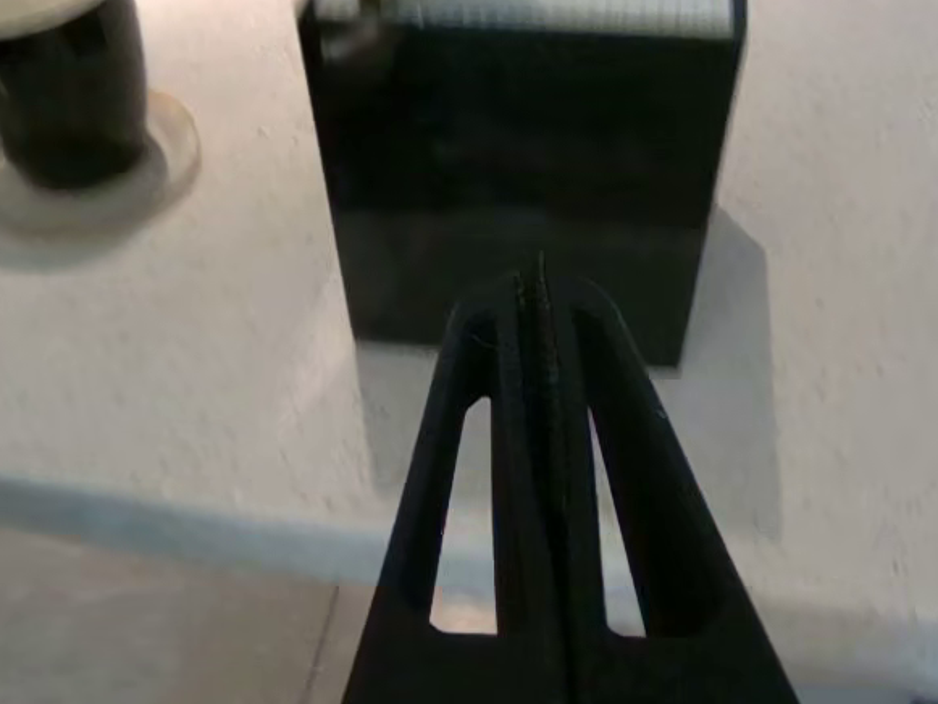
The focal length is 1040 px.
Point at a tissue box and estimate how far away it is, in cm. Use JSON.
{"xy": [525, 96], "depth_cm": 30.3}
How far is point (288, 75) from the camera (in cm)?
55.4
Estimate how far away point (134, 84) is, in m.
0.479
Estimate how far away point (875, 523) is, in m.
0.362
